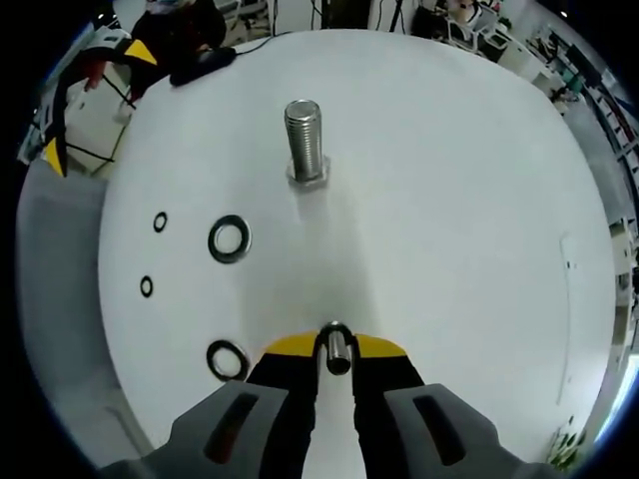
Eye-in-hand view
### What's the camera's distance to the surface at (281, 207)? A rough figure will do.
Roughly 15 cm.

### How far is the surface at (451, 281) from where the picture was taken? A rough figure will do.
Roughly 14 cm.

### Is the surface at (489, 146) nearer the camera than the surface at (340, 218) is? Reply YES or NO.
NO.

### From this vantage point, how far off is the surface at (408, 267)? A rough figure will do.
Roughly 14 cm.

